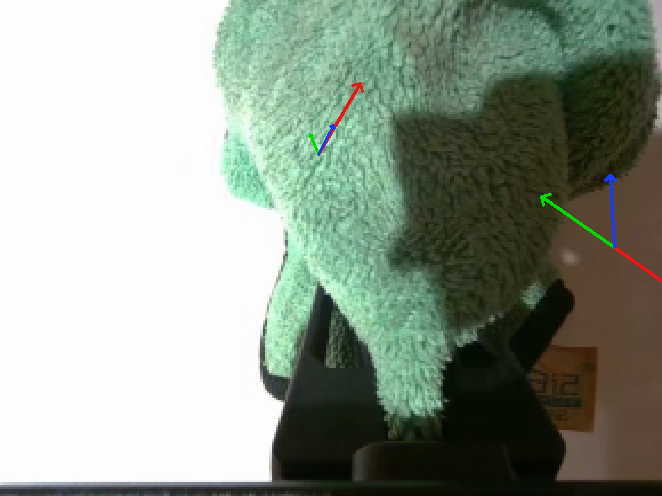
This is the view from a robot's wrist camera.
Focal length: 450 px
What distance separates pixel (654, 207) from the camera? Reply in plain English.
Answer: I'd estimate 7 inches.
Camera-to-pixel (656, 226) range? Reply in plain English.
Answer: Pixel (656, 226) sits about 7 inches away.
